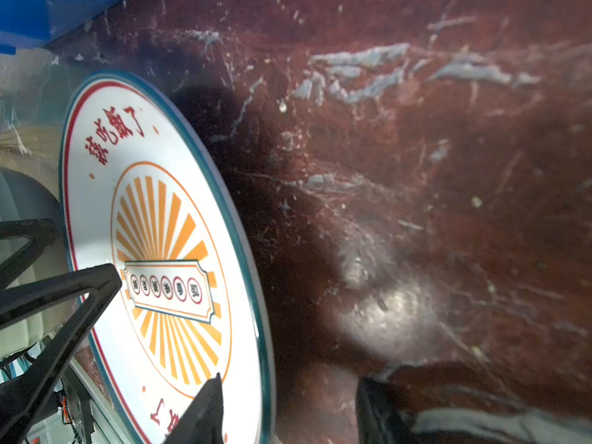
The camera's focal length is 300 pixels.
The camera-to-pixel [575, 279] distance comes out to six centimetres.
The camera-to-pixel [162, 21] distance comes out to thirteen centimetres.
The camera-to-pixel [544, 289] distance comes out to six centimetres.
